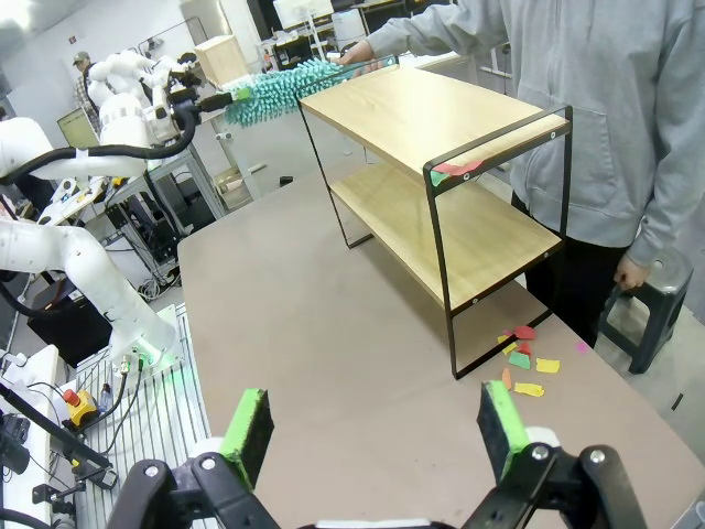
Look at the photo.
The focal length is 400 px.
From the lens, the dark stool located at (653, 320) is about 106.2 centimeters away.
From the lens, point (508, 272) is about 48.8 centimeters away.
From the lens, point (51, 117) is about 438.5 centimeters away.
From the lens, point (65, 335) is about 191.9 centimeters away.
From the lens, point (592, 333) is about 89.7 centimeters away.
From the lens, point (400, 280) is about 75.9 centimeters away.
